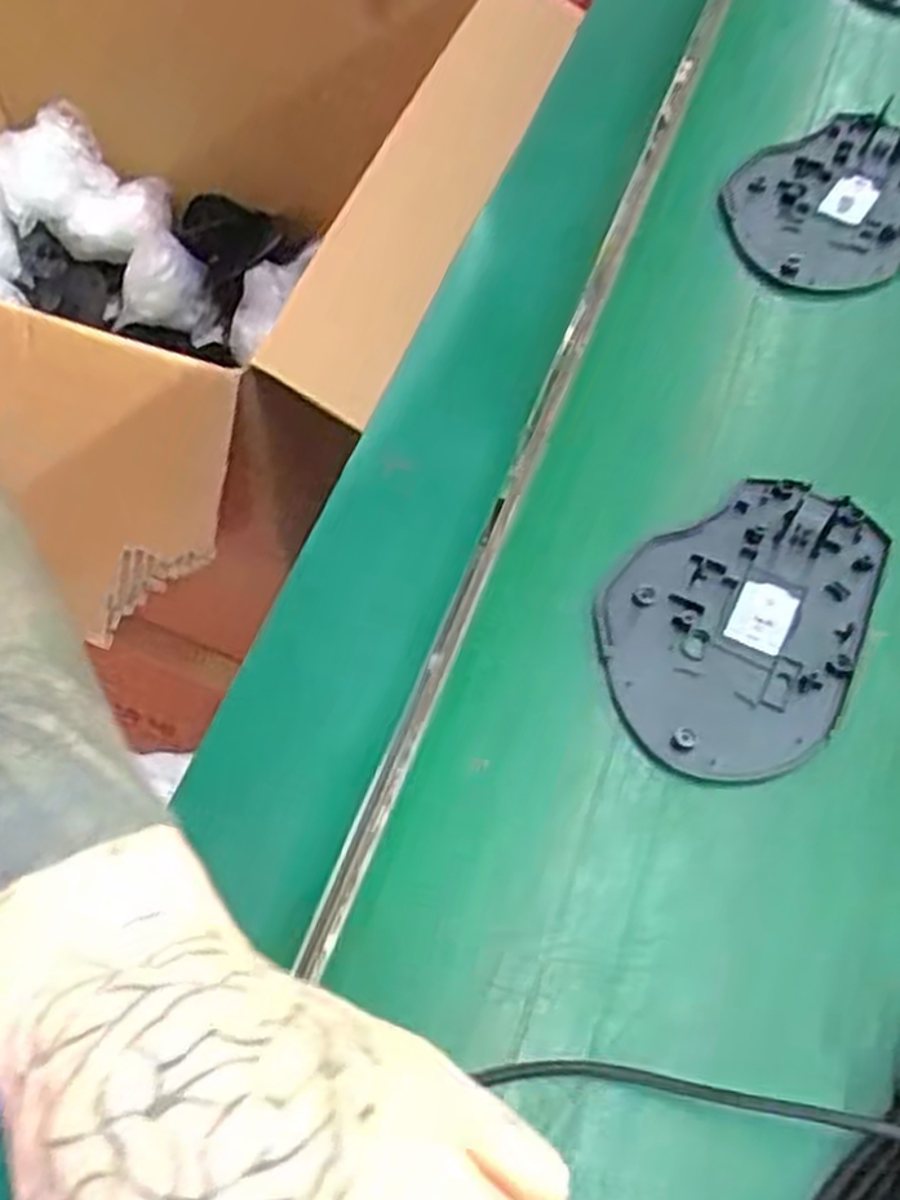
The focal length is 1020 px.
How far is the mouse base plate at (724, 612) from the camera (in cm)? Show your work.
Edges: (749, 478), (749, 784)
Real size ≈ 9.3 cm
Size in pixels = 784 - 478 = 306 px
Distance from the camera = focal length · real size / size in pixels = 1020 · 9.3 / 306 = 31.0 cm
